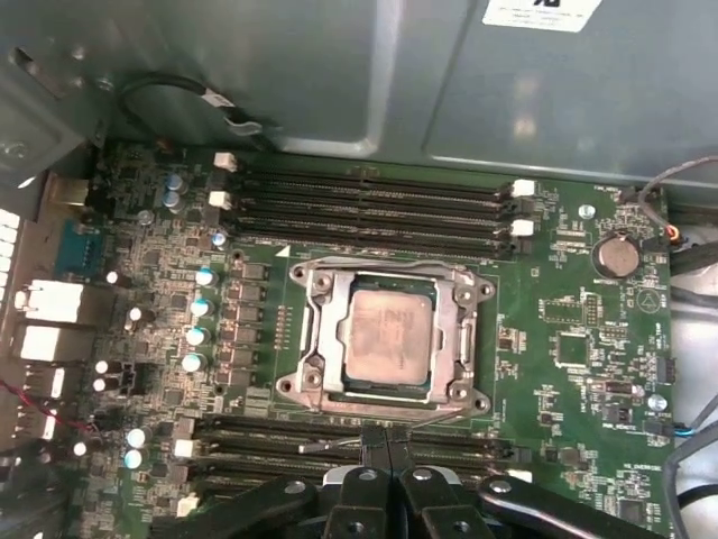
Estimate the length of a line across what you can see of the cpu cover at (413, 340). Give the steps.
True size: about 8.3 cm
Opposite edges: (302, 335), (475, 343)
Size in pixels = sqrt((475 - 302)^2 + (343 - 335)^2) = 173 px
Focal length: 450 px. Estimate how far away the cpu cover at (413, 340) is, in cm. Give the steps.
Distance from the camera = focal length * true size / size in pixels = 450 * 8.3 / 173 = 21.6 cm
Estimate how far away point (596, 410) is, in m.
0.21
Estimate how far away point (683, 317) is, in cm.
23.9
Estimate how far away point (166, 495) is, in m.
0.20
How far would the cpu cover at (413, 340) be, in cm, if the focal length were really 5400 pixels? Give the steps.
Distance from the camera = focal length * true size / size in pixels = 5400 * 8.3 / 173 = 259.1 cm
